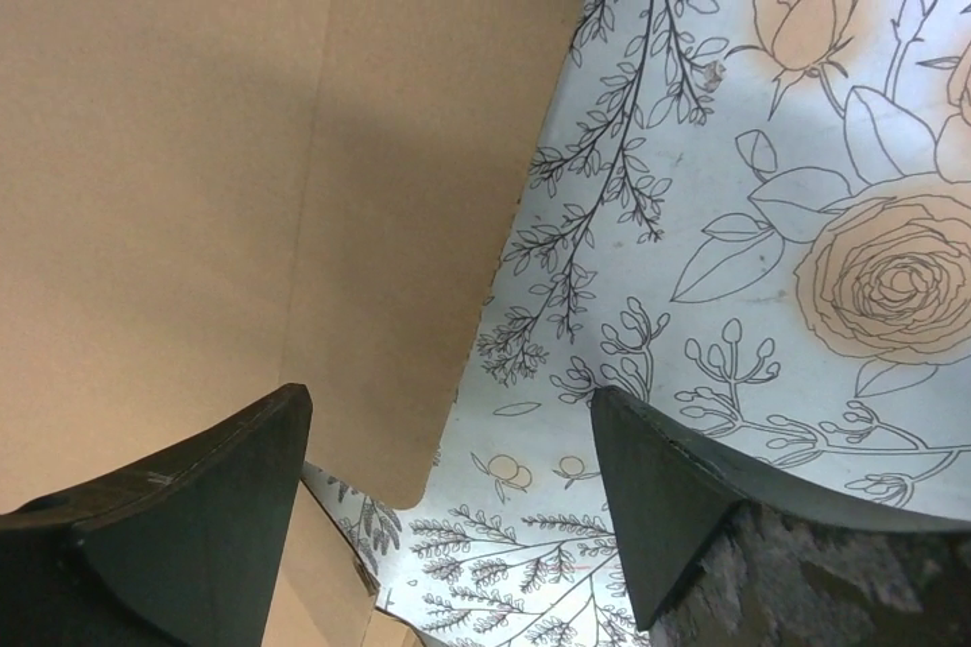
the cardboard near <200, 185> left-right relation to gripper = Left
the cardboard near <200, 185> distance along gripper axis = 52 mm
